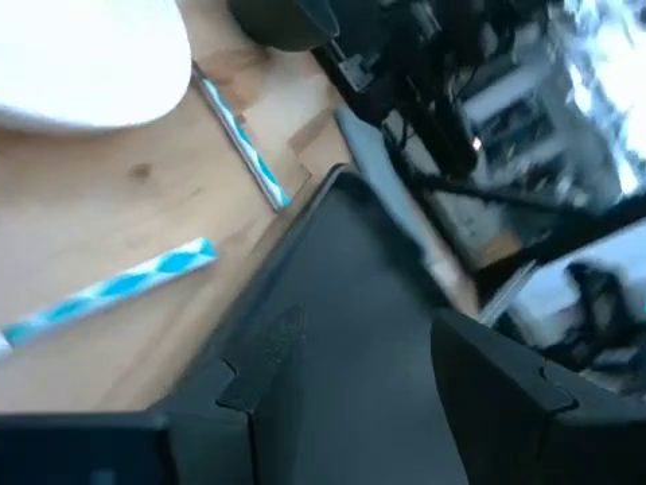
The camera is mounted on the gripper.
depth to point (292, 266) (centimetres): 31.0
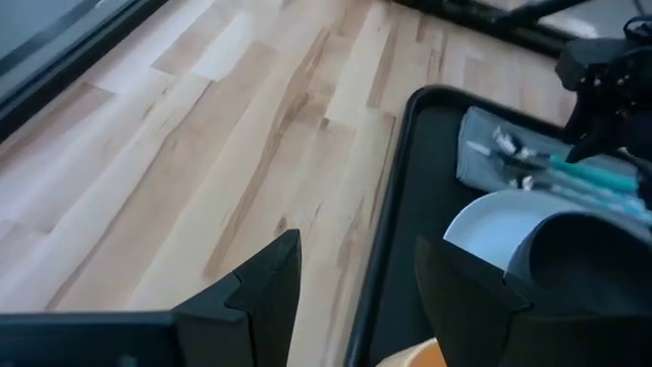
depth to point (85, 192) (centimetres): 30.2
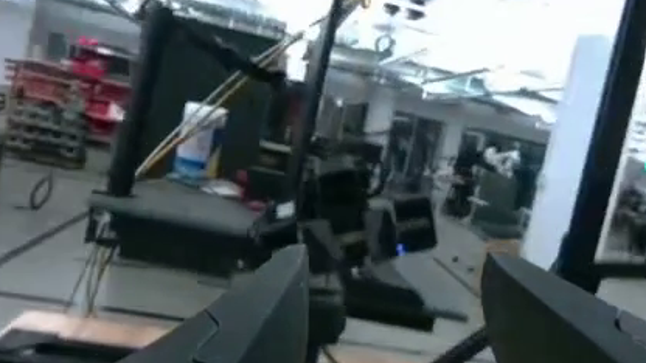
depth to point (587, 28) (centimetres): 403.1
